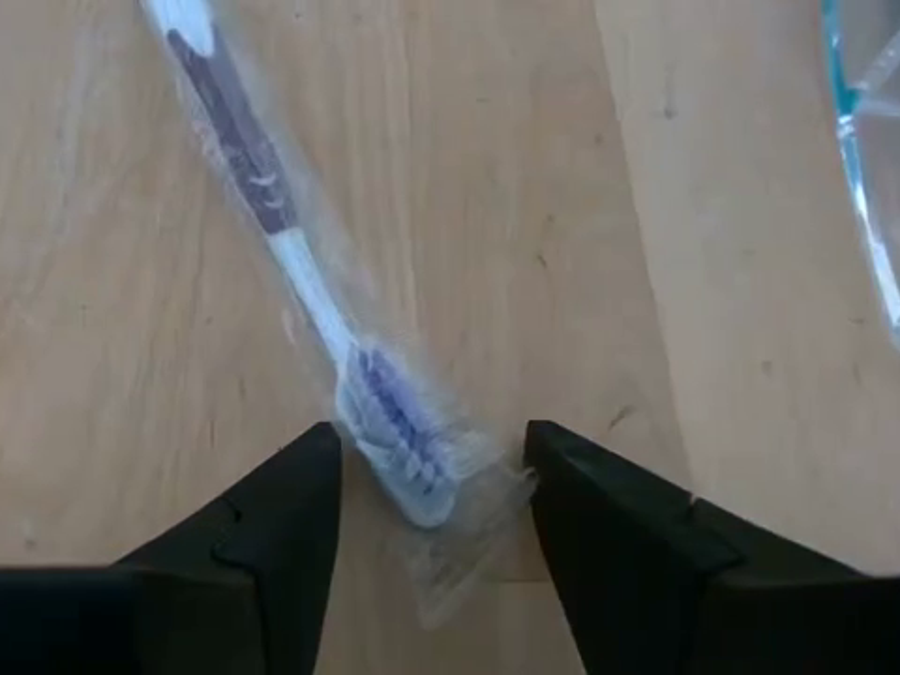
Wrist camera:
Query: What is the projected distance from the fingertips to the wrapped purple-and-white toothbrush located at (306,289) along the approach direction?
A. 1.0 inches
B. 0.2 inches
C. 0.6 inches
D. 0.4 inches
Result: A
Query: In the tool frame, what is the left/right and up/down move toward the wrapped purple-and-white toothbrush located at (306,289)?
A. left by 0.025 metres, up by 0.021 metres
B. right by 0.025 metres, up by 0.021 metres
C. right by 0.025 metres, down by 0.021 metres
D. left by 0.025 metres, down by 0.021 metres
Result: A
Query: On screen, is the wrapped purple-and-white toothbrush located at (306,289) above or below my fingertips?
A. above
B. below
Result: A
